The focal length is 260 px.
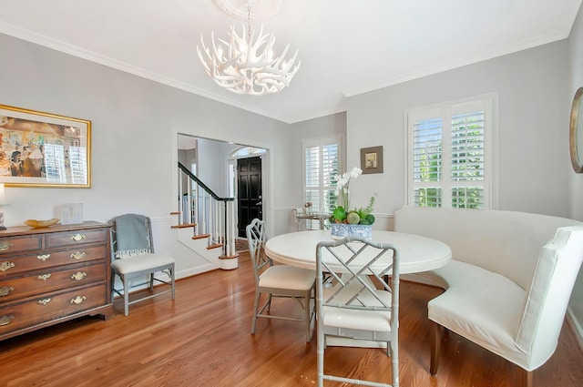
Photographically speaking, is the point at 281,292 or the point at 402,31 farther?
the point at 402,31

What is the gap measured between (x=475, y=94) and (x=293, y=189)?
3355 mm

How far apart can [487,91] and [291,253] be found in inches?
114

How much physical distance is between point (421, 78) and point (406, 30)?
41.3 inches

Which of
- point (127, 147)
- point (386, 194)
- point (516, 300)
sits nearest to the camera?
point (516, 300)

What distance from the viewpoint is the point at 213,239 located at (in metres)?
4.30

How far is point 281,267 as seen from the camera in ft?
7.59

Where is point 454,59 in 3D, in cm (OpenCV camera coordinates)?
(188, -155, 297)

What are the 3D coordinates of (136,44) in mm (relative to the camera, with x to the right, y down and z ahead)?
(-1555, -1496, 2572)

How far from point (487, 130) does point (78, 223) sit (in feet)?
14.3

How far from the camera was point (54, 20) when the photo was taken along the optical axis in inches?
86.8

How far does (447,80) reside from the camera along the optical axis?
3.10 metres

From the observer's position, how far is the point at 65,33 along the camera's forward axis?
2.38 m

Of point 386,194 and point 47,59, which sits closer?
point 47,59

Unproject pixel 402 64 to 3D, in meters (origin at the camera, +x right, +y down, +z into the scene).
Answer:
(1.32, -1.54, 3.06)

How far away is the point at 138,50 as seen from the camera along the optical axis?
2.69m

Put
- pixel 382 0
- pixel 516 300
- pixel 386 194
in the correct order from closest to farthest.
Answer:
pixel 516 300 → pixel 382 0 → pixel 386 194

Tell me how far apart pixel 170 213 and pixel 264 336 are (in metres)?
2.08

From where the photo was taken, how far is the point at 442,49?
2.76 m

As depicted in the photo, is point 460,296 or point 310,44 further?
point 310,44

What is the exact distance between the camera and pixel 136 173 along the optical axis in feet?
10.0

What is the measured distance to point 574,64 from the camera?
2234 mm

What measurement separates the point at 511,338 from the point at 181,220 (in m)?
3.48
